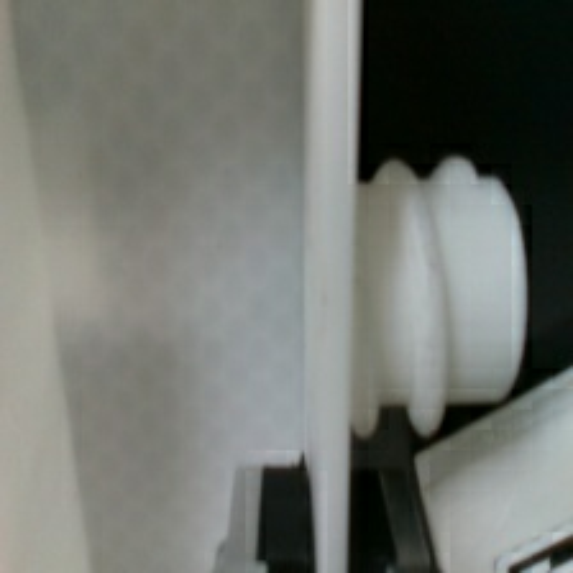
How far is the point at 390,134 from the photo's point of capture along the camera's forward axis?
0.297ft

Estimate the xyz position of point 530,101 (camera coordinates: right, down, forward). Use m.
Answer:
(0.053, -0.023, 0.090)

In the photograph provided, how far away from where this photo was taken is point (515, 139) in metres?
0.09

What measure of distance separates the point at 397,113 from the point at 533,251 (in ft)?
0.12

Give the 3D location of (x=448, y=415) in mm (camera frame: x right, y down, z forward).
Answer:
(41, 19, 104)

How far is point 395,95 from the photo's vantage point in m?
0.09

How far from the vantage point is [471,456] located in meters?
0.10

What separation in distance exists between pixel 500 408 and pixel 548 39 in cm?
4.9

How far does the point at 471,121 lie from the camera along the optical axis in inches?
3.56

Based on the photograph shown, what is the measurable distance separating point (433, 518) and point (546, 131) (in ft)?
0.18

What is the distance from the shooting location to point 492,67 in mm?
88

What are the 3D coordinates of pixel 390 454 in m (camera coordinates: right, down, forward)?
(0.026, 0.026, 0.108)

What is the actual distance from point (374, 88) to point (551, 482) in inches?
2.60

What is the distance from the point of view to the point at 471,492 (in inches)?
3.75

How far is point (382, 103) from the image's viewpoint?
89 mm

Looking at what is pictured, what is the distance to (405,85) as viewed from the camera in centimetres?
8.9

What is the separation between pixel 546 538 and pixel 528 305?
0.03 meters
